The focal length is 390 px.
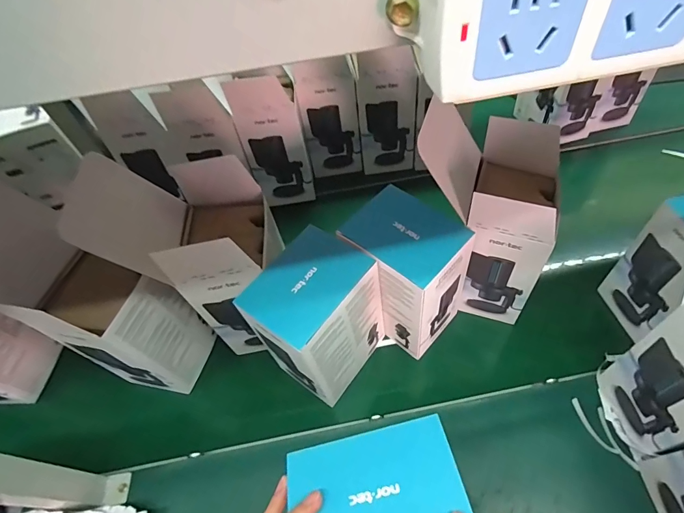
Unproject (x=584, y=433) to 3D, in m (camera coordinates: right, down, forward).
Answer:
(0.350, 0.255, 0.537)

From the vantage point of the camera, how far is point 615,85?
795 mm

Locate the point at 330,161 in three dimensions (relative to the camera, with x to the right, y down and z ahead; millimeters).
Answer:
(-22, -214, 885)

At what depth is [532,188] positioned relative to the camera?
551mm

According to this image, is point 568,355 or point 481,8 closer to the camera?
point 481,8

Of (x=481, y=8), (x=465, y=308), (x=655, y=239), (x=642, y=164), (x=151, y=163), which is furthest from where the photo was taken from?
(x=642, y=164)

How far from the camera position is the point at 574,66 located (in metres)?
0.129

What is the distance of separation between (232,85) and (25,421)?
2.188 feet

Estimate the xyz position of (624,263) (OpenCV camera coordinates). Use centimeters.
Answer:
(44.8, 1.1, 58.5)

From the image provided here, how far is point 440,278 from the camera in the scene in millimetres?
488

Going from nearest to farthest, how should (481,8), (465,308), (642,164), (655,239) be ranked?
(481,8), (655,239), (465,308), (642,164)

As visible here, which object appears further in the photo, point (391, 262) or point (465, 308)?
point (465, 308)

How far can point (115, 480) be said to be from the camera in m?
0.601

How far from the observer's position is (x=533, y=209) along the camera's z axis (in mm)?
438

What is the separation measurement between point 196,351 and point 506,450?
0.505 meters

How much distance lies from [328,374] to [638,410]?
41.9 cm

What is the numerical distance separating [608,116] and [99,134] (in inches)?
41.62

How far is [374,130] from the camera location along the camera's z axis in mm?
813

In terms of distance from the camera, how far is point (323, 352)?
0.486 m

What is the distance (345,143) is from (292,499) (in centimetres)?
68.8

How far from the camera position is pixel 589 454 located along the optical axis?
52.2 cm

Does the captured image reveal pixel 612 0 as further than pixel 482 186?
No

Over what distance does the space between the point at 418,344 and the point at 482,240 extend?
196 mm
